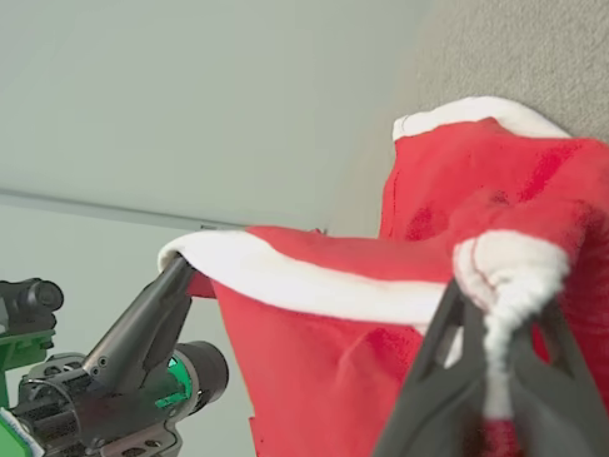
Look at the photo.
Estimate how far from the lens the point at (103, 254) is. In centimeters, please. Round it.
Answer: ~139 cm
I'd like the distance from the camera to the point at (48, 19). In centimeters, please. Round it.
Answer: ~92 cm
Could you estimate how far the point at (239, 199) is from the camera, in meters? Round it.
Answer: ~1.36 m
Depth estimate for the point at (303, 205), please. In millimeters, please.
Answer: ~1371 mm
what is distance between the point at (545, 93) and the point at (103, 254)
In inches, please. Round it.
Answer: ~51 in
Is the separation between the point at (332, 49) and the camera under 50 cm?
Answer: nope
